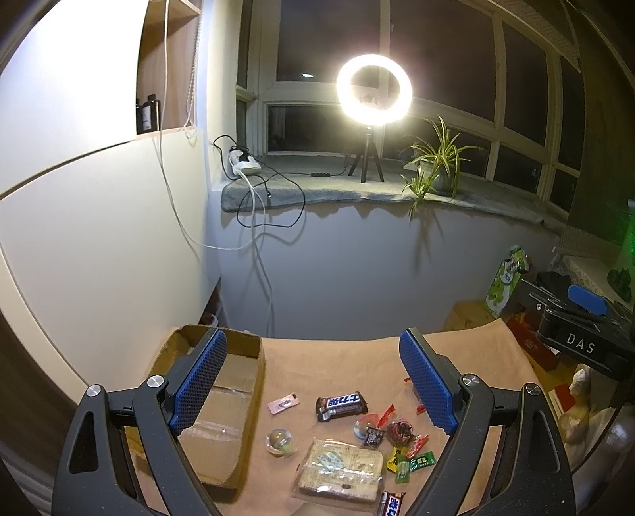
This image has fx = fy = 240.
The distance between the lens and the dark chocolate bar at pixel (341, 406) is 328 millimetres.
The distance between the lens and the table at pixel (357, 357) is 429 millimetres.
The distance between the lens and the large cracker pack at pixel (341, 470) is 229 millimetres.
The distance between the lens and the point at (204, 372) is 87 millimetres.
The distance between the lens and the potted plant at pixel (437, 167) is 650 millimetres.
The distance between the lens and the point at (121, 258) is 320 millimetres.
